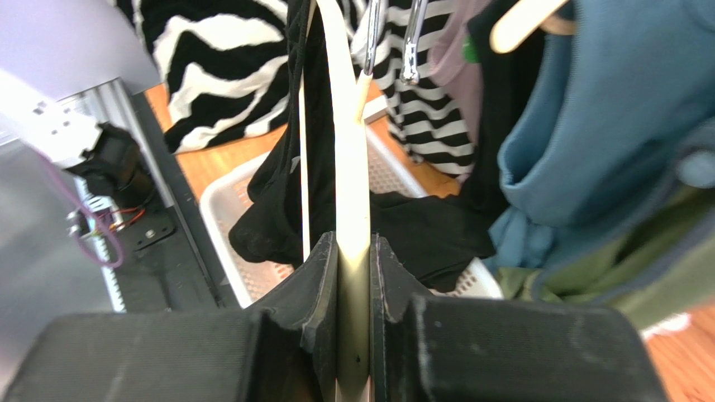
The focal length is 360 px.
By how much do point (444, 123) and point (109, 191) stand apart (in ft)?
1.636

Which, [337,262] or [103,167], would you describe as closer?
[337,262]

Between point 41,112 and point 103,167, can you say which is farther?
point 103,167

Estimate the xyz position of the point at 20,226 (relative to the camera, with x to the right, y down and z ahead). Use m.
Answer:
(-0.546, 0.045, 0.587)

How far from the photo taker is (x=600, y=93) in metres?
0.258

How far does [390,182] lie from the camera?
0.526 meters

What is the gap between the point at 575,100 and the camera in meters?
0.262

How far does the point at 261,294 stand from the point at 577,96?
392 millimetres

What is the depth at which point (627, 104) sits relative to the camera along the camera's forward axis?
0.893ft

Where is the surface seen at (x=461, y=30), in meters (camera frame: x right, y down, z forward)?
(0.104, -0.162, 0.342)

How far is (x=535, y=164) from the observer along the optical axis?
1.095ft

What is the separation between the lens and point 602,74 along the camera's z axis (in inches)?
9.56

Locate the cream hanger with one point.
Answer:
(340, 100)

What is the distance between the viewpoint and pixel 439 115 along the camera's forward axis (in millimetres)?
517

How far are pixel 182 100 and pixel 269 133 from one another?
16.1 cm

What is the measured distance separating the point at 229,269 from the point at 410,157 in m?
0.326

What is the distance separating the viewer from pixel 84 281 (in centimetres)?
53.8

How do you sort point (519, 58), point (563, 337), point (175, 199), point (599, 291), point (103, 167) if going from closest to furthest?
point (563, 337) → point (519, 58) → point (599, 291) → point (103, 167) → point (175, 199)
